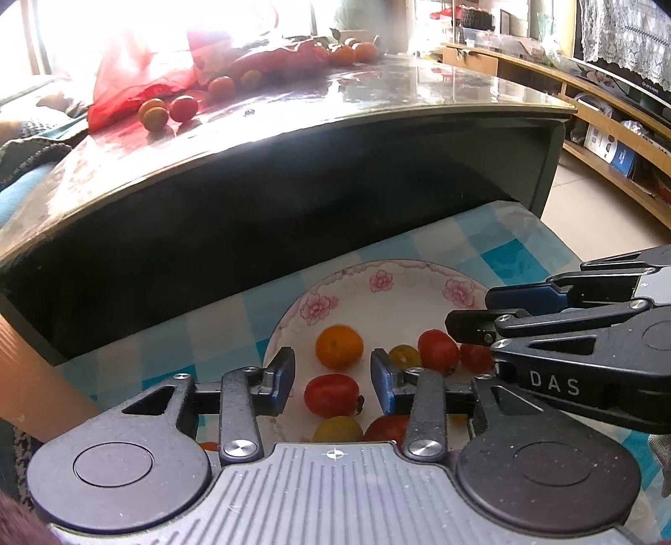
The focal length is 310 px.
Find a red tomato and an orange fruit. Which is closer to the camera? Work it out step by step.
Red tomato: pixel (331, 395), depth ≈ 17.9 cm
Orange fruit: pixel (338, 348), depth ≈ 20.3 cm
Compare the depths: 17.9 < 20.3
Closer: red tomato
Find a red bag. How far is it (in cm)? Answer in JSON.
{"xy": [139, 76], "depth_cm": 39.4}
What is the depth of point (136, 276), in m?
0.211
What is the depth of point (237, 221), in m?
0.216
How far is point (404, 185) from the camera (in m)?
0.254
